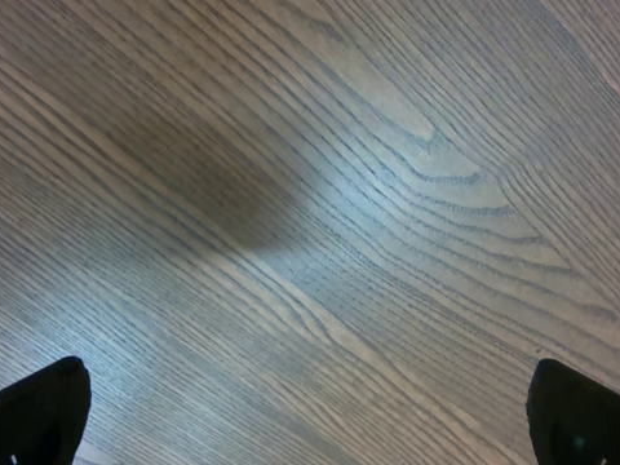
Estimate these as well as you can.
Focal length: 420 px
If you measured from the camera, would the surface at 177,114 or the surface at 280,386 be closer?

surface at 177,114

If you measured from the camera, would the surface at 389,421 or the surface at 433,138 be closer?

surface at 433,138

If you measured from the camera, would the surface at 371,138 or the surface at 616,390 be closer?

surface at 371,138

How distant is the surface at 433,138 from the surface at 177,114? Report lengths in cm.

14.4

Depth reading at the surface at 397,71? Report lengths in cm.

23.3

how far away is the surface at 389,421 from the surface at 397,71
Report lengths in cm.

22.3

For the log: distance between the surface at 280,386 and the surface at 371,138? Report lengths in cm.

16.3

